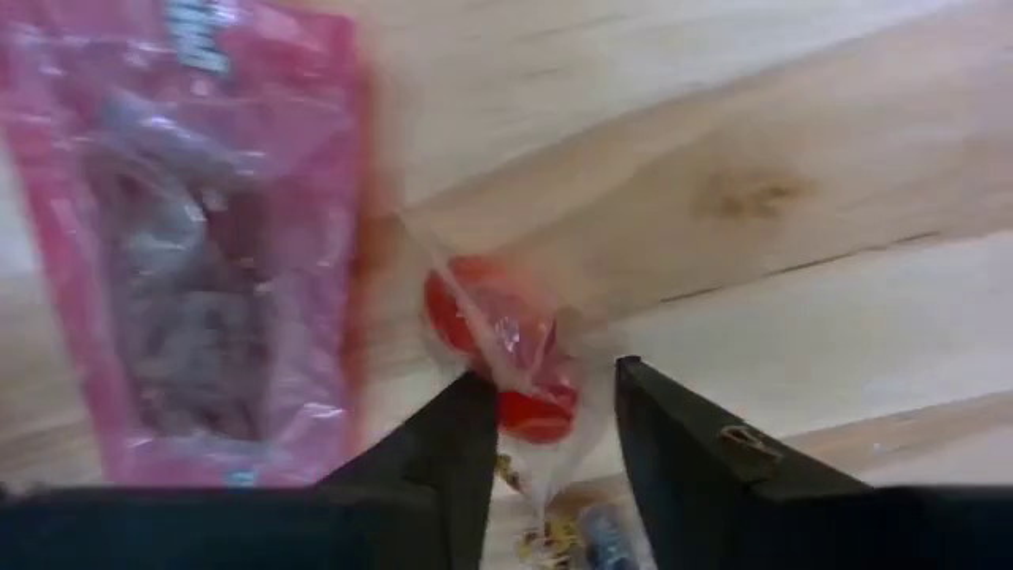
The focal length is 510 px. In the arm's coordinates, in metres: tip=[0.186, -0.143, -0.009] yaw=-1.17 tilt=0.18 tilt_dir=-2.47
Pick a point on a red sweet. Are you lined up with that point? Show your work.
Red sweet: at (496, 350)
Where the gripper would land: (558, 379)
Gap right in the image ~ -0.013 m
Gap up in the image ~ 0.012 m
Image right, in the arm's axes = (cos(yaw), sin(yaw)) = (cos(-1.17), sin(-1.17)) = (0.390, -0.921)
Image up, in the arm's axes = (-sin(yaw), cos(yaw)) = (0.921, 0.390)
Move = gap right * image right + gap up * image up = -0.013 * (0.390, -0.921) + 0.012 * (0.921, 0.390) = (0.006, 0.017) m
Goal = tip + move = (0.186, -0.143) + (0.006, 0.017) = (0.192, -0.126) m
Length of the move = sqrt(0.006**2 + 0.017**2) = 0.018 m
Lined up (within 0.02 m)? 0.018 < 0.02, so yes
